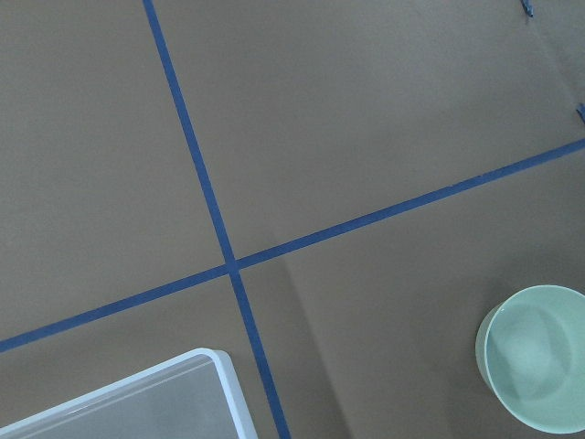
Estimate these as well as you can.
measured depth of the spot at (452, 48) (millimetres):
462
camera range to the spot at (254, 358) (millimetres):
394
estimated depth of the spot at (557, 48) (millimetres):
463
